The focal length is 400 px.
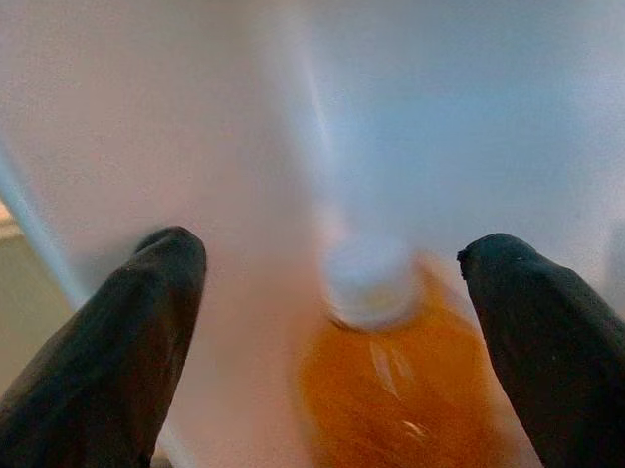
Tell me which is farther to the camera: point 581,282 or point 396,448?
point 396,448

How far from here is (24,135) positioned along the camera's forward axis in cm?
7.6

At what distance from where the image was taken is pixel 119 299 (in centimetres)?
6.3

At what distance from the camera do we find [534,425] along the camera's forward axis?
0.064 m

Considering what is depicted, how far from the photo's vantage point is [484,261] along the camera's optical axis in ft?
0.267

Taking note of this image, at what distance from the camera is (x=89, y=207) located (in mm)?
85

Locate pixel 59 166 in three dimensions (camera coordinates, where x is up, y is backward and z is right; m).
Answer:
(0.014, -0.080, -0.051)

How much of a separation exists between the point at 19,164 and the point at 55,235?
0.048 feet

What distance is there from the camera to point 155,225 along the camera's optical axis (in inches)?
3.93

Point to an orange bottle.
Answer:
[392,383]

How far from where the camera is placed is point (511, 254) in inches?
2.99

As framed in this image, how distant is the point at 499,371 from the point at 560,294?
0.018 meters

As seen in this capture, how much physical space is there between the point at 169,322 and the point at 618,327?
82mm

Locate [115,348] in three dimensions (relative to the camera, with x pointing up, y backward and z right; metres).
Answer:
(-0.020, -0.069, -0.034)

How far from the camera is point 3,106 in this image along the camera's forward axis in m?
0.077
